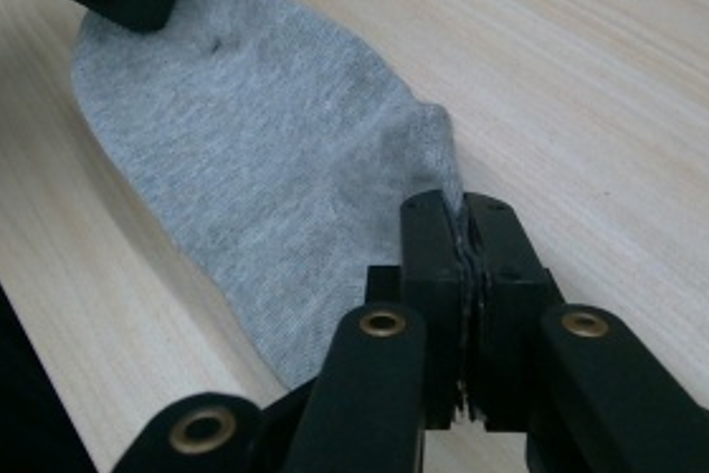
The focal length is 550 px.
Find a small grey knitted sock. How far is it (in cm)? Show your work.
Pixel: (272, 140)
Edge pixels: (164, 223), (378, 60)
Span in pixels = √((378 − 164)² + (223 − 60)²) = 269 px
Physical span ≈ 8.4 cm
Distance from the camera = focal length × physical span ÷ span in pixels = 550 × 8.4 ÷ 269 = 17.2 cm
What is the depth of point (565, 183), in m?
0.175
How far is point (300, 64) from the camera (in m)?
0.181
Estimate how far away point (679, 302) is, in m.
0.153
